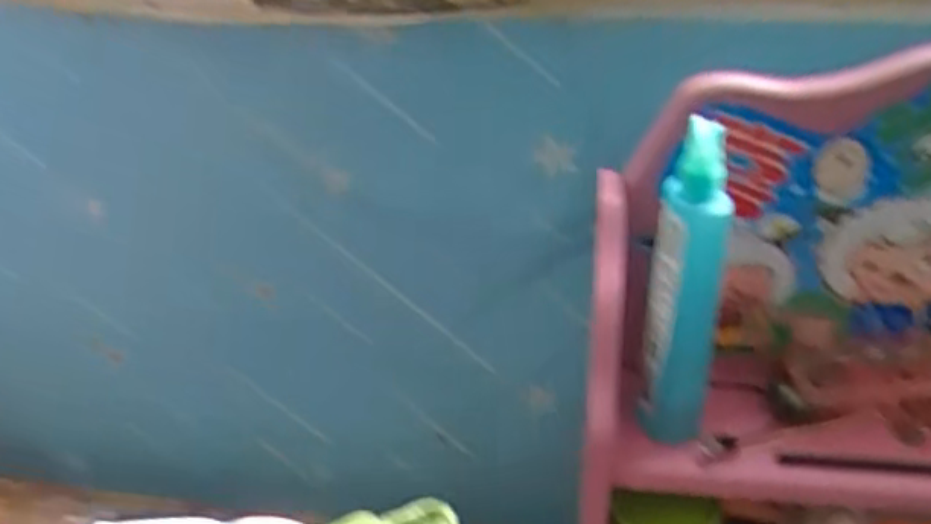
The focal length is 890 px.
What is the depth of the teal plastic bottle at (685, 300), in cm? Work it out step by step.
Edges: (710, 118), (662, 442)
Physical size ≈ 18.9 cm
Size in pixels = √((710 − 662)² + (442 − 118)²) = 328 px
Depth = focal length × physical size ÷ size in pixels = 890 × 18.9 ÷ 328 = 51.3 cm
